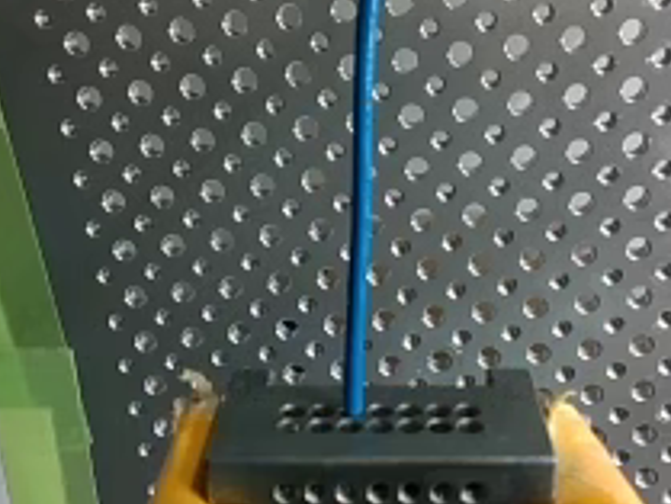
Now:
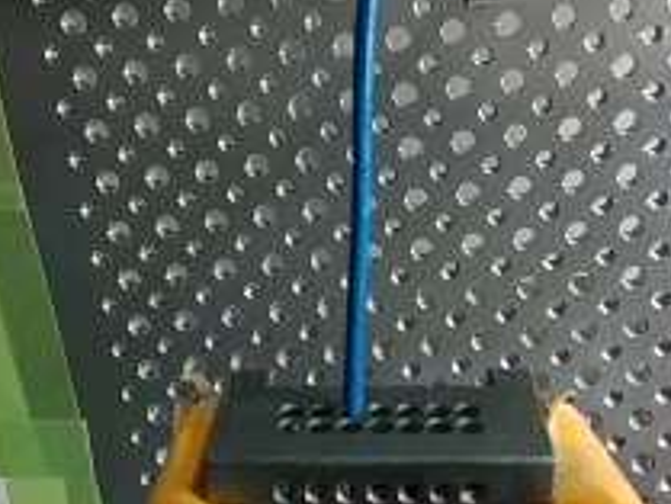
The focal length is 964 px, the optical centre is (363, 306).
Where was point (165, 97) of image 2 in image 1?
[147, 7]
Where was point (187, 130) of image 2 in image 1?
[171, 42]
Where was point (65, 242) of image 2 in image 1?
[46, 161]
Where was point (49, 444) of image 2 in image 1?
[35, 375]
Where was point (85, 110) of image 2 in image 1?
[63, 22]
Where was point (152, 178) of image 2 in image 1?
[135, 94]
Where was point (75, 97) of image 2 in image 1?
[53, 8]
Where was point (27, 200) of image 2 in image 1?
[5, 118]
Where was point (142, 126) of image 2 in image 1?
[124, 38]
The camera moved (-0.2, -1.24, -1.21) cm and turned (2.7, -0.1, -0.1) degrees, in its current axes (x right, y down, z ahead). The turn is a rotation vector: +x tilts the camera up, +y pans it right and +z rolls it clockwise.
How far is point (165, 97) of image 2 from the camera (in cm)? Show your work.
Same point in image 1: (147, 7)
Lens distortion: small
With the camera's turn undone = (147, 7) rotated by (-2.7, 0.1, 0.1) degrees = (152, 56)
Parallax in y = 56 - 97 = -41 px
Pixels from centre = 56 - 306 = -250 px
Depth = (focal length × move down - pixels from centre × move ahead) / parallax = (964 × (-1.24) - (-250) × (-1.21)) / (-41) = (-1195.36 - 302.5) / (-41) = -1497.86 / (-41) = 36.5 cm
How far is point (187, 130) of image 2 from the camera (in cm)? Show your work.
Same point in image 1: (171, 42)
Lens distortion: small
With the camera's turn undone = (171, 42) rotated by (-2.7, 0.1, 0.1) degrees = (175, 90)
Parallax in y = 90 - 130 = -40 px
Pixels from centre = 90 - 306 = -216 px
Depth = (focal length × move down - pixels from centre × move ahead) / parallax = (964 × (-1.24) - (-216) × (-1.21)) / (-40) = (-1195.36 - 261.36) / (-40) = -1456.72 / (-40) = 36.4 cm
